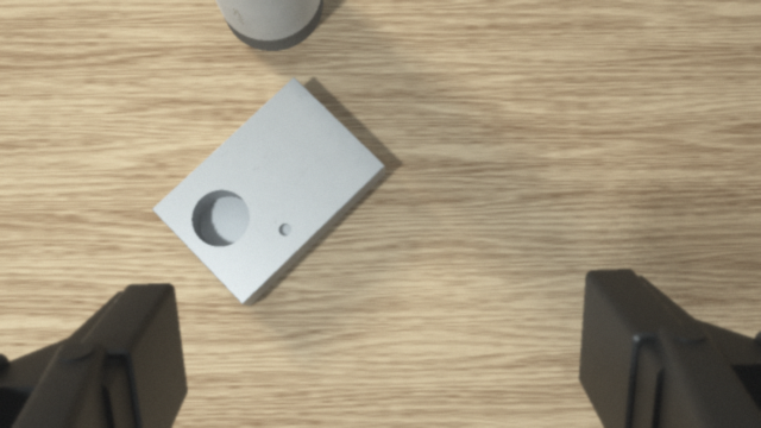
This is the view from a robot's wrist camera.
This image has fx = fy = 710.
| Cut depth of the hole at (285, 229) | 0.4 centimeters |
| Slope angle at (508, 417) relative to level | 0 degrees |
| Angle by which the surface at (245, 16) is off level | 90 degrees |
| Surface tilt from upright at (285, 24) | 0 degrees |
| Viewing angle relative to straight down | 10 degrees |
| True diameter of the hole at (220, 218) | 3.0 centimeters |
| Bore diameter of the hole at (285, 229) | 0.7 centimeters |
